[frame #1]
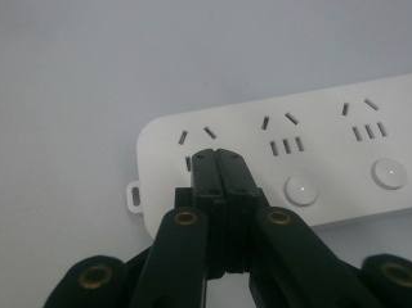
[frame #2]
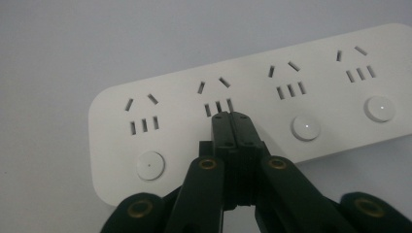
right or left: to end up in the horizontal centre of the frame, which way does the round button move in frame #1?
Left

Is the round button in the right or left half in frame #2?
Right

